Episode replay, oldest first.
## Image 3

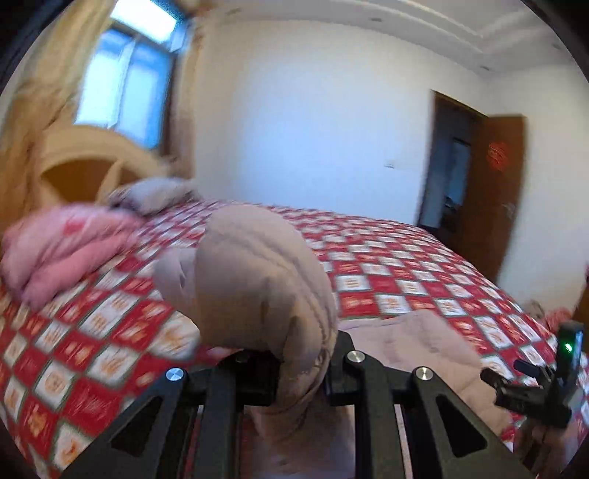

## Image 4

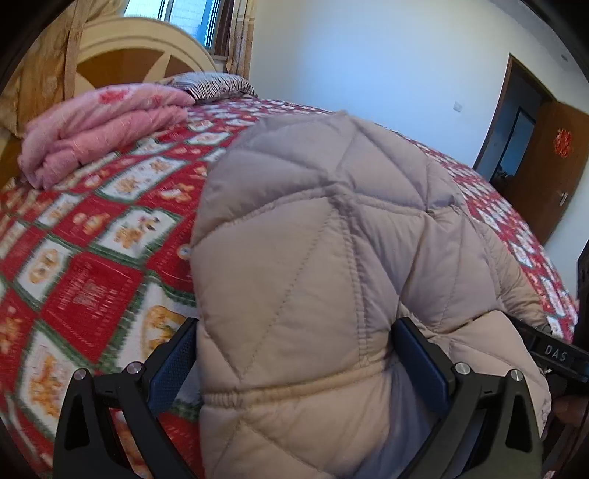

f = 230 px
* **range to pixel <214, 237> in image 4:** 0.11 meters
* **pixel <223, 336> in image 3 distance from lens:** 0.08 meters
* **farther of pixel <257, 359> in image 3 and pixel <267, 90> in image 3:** pixel <267, 90> in image 3
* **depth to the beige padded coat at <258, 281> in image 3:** 0.07 meters
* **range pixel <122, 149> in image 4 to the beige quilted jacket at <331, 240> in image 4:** 0.55 meters
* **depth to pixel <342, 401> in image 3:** 0.06 meters
